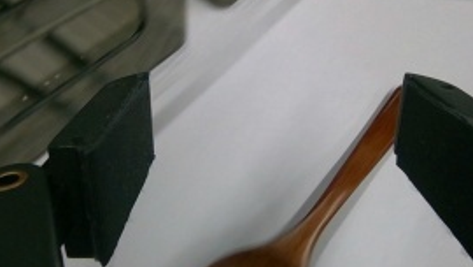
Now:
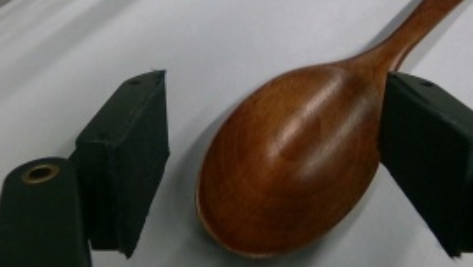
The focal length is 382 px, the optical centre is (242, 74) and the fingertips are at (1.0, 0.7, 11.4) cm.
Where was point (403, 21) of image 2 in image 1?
[318, 200]
